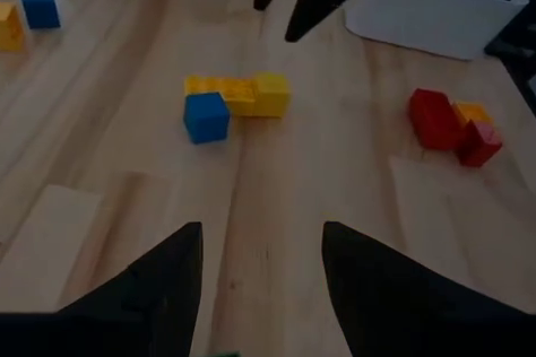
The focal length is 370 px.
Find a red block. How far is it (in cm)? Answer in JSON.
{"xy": [434, 118], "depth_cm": 35.0}
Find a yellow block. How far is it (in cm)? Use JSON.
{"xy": [270, 83], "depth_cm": 33.3}
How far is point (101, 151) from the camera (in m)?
0.292
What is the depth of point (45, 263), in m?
0.230
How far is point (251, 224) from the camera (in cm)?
27.3
